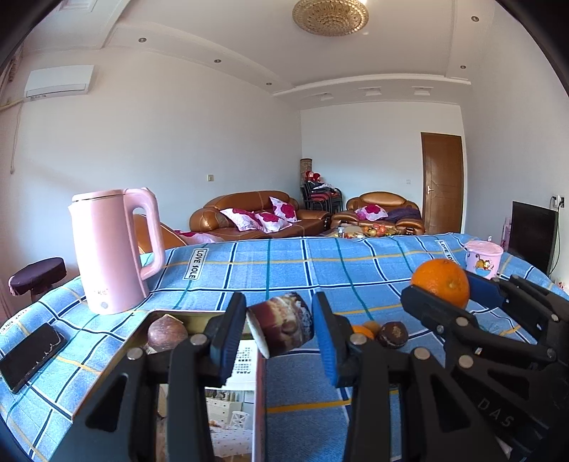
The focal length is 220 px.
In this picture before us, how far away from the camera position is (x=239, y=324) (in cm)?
10.1

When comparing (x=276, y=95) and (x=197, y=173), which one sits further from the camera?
(x=276, y=95)

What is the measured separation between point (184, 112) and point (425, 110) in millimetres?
4204

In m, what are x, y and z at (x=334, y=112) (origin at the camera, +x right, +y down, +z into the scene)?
(1.200, -2.782, 3.921)

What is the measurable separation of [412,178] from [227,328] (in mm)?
4398

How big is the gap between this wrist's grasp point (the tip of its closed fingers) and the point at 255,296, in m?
0.243

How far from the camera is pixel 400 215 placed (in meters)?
3.055

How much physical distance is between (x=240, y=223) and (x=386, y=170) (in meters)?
3.067

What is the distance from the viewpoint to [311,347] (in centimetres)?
23.8

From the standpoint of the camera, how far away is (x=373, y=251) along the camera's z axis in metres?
0.455

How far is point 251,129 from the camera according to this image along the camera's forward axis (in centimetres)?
319.4

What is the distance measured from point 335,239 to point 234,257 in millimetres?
234

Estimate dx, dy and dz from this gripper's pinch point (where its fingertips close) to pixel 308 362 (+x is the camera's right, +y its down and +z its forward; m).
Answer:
(0.034, 0.098, 0.084)

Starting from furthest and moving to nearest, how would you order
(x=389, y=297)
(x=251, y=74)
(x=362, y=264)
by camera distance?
1. (x=251, y=74)
2. (x=362, y=264)
3. (x=389, y=297)

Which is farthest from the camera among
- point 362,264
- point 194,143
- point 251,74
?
point 251,74

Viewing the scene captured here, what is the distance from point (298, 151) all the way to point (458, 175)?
11.148 feet

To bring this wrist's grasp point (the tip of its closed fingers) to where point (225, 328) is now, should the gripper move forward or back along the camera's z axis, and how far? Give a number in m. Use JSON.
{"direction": "back", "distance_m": 0.046}

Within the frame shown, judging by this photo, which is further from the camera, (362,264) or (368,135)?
(368,135)

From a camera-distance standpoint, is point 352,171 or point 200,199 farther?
point 352,171

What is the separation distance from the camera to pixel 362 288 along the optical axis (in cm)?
36.9

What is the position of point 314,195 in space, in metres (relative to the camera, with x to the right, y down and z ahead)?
(0.672, -0.891, 3.953)

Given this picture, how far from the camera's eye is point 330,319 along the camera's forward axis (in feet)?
0.302

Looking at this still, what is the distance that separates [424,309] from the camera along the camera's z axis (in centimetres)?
10.0

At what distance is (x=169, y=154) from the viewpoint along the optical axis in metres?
2.147

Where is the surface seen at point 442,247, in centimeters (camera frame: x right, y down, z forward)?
(43.3, 1.1, 45.5)

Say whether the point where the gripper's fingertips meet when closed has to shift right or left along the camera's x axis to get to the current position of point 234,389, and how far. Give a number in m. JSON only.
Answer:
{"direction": "left", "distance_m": 0.044}

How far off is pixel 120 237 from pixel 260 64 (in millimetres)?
3408
